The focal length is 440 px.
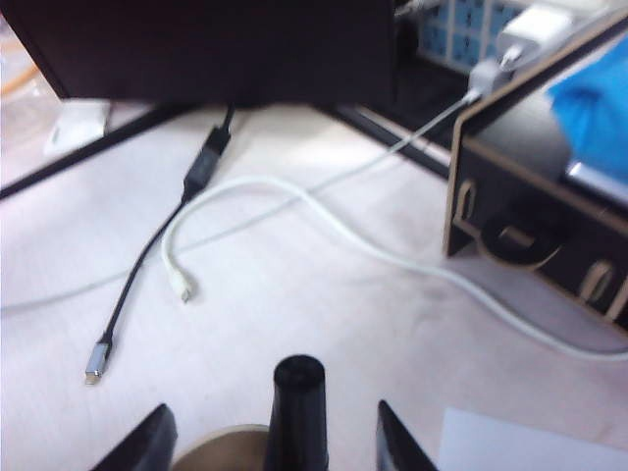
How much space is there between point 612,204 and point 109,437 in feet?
0.990

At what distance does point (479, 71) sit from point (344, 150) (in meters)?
0.149

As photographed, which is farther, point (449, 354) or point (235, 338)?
point (235, 338)

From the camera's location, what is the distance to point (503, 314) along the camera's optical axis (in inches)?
11.08

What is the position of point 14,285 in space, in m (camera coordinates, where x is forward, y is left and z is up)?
(0.371, 0.253, -0.042)

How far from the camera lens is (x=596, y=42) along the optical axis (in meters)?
0.278

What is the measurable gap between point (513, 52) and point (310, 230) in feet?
0.722

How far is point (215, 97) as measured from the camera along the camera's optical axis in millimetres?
432

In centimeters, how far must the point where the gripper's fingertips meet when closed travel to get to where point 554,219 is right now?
18.7

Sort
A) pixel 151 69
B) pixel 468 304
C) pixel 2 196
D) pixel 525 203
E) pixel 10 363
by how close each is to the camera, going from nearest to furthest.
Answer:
pixel 525 203 < pixel 468 304 < pixel 10 363 < pixel 151 69 < pixel 2 196

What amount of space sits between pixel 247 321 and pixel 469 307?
0.499 ft

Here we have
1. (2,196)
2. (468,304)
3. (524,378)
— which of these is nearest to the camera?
(524,378)

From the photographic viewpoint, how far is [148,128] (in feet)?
1.643

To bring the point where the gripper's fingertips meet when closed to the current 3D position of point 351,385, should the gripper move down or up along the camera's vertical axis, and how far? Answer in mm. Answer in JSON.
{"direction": "down", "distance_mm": 55}

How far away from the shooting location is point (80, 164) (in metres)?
0.476

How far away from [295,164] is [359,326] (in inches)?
7.37

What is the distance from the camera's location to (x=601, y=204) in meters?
0.201

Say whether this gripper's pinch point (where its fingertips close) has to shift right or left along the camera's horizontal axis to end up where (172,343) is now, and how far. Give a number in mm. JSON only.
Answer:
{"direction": "left", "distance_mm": 94}

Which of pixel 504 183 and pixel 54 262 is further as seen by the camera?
pixel 54 262

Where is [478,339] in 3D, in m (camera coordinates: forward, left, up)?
(0.282, -0.100, -0.066)

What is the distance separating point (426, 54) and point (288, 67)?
0.684 feet

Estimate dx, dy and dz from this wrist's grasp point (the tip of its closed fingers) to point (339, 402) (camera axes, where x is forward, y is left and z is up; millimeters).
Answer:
(171, -20, -64)

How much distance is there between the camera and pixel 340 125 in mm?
458

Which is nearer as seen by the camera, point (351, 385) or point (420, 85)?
point (351, 385)

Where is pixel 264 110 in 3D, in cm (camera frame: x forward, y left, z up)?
(49.6, 6.1, 13.8)

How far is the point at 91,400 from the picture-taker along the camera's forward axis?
0.291m

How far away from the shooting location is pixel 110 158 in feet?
1.561
